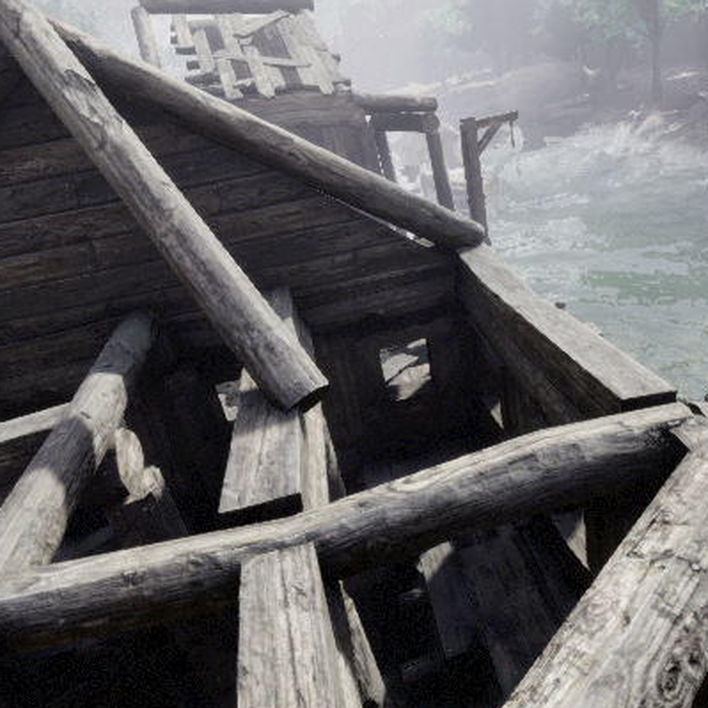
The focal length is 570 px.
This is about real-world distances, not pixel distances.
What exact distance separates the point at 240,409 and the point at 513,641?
3647 mm

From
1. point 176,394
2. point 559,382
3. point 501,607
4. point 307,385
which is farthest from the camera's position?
point 176,394

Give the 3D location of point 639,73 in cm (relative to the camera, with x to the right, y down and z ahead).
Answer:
(2488, -2431, 4818)

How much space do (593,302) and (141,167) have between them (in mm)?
15930

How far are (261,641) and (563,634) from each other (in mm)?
1340

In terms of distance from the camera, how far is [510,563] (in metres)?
6.45

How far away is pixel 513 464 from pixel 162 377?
5378mm

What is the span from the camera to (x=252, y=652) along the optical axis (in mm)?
2502

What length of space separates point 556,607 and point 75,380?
242 inches

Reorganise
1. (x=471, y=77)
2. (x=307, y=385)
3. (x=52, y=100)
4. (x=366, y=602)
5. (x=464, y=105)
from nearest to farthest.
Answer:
(x=307, y=385)
(x=52, y=100)
(x=366, y=602)
(x=464, y=105)
(x=471, y=77)

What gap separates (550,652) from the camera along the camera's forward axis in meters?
1.85

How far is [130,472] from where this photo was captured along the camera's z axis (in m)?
5.10

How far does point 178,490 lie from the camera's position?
328 inches

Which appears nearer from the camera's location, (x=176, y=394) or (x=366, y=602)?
(x=366, y=602)

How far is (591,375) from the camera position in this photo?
12.7 ft

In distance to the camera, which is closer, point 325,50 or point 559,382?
point 559,382

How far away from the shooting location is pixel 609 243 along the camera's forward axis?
21.7 m

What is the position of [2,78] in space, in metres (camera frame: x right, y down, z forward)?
(-3.37, -2.65, 5.77)

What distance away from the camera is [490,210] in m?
28.9

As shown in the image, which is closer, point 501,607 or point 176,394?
point 501,607

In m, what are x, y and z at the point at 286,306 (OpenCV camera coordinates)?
(-0.73, -0.53, 6.39)

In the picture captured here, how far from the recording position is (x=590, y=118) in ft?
128

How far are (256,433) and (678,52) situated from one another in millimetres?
63440
